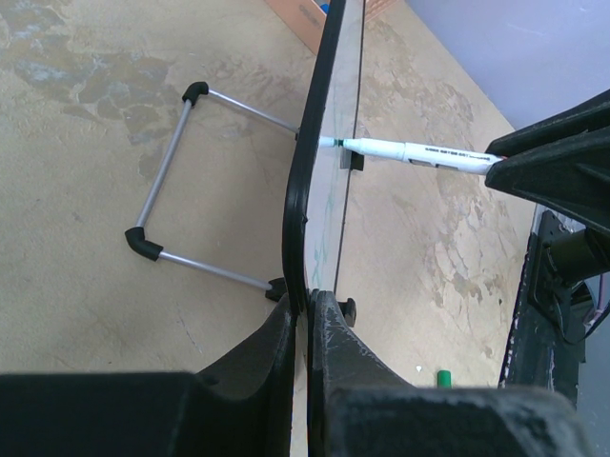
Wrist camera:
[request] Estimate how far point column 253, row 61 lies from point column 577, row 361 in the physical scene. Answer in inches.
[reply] about 20.2 in
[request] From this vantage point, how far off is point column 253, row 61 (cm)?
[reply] about 40.2 cm
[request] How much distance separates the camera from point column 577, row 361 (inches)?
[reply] about 18.9 in
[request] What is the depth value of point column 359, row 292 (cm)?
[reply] about 35.3 cm
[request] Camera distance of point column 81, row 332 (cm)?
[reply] about 23.4 cm
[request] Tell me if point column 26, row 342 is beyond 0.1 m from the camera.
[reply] yes
